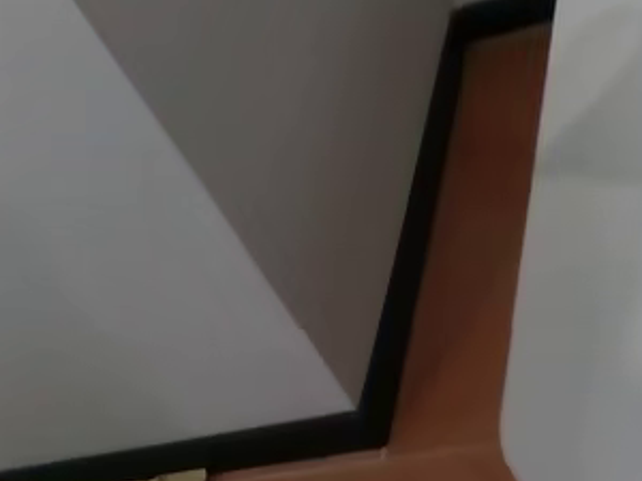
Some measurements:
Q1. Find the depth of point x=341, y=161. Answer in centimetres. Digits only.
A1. 159.0

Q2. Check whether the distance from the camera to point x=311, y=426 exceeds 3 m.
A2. no

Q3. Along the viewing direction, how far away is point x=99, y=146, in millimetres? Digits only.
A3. 1286

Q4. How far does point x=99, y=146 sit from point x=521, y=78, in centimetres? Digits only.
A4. 85.0

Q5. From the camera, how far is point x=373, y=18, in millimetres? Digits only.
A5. 1717

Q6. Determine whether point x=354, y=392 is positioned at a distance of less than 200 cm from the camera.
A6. yes

